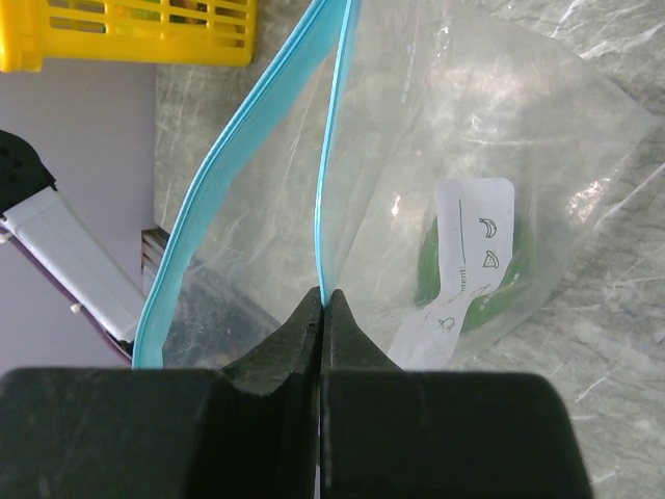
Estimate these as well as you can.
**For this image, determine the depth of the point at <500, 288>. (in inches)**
12.4

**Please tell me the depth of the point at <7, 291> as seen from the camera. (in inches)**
25.6

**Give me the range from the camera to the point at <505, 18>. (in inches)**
11.3

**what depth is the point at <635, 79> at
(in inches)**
9.5

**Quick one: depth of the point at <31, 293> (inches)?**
26.6

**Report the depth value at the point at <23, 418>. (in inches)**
1.2

